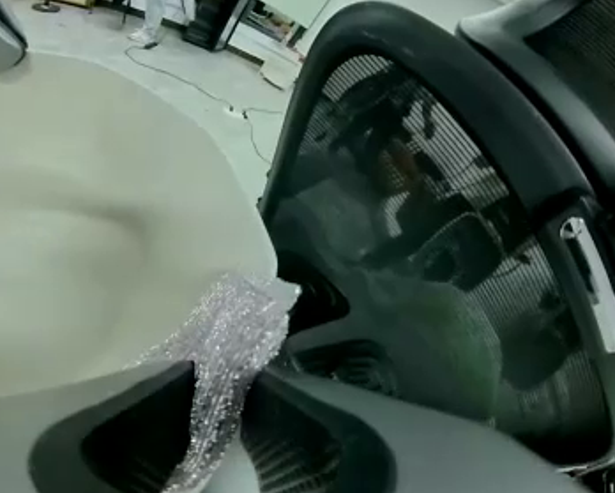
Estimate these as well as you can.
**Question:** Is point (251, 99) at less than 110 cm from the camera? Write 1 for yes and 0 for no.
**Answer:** 0

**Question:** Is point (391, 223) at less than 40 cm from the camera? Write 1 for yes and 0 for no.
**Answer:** 1

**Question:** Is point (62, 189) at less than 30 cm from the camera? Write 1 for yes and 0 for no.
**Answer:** 1

